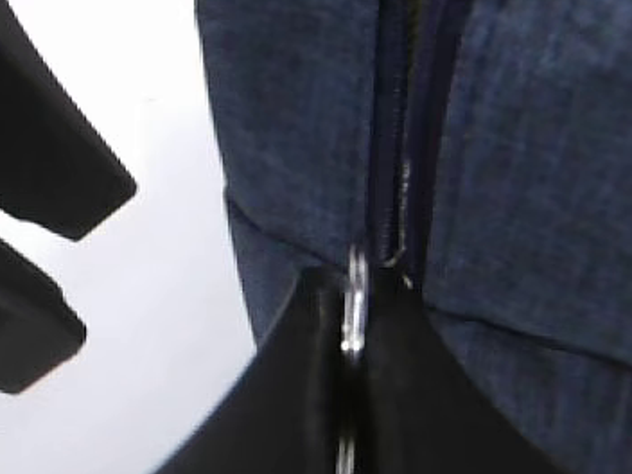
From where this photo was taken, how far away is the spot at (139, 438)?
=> 25.6 cm
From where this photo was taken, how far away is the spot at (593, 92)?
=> 10.4 cm
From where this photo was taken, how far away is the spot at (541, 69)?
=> 10.5 cm
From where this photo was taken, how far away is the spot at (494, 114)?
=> 11.2 cm
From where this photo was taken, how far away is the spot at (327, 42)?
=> 12.6 cm
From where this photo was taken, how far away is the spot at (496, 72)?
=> 10.9 cm
